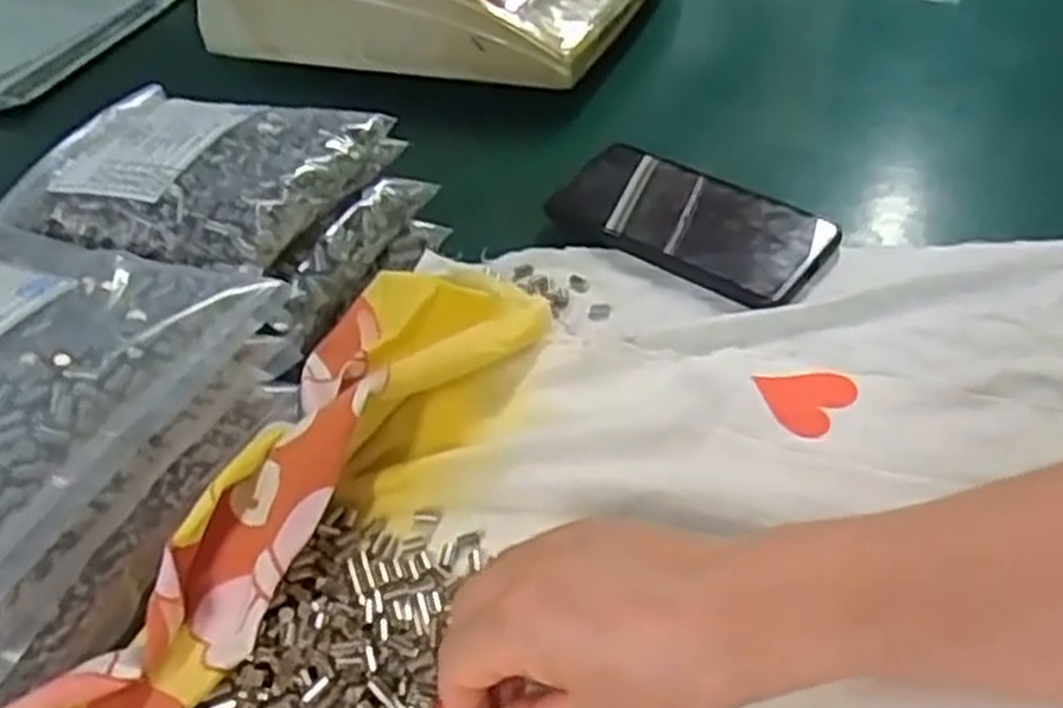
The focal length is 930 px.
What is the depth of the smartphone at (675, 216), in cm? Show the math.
Edges: (566, 184), (815, 270)
True size across the view: about 15.3 cm
Size in the image = sqrt((815 - 566)^2 + (270 - 184)^2) = 263 px
Distance from the camera = focal length * true size / size in the image = 930 * 15.3 / 263 = 54.1 cm
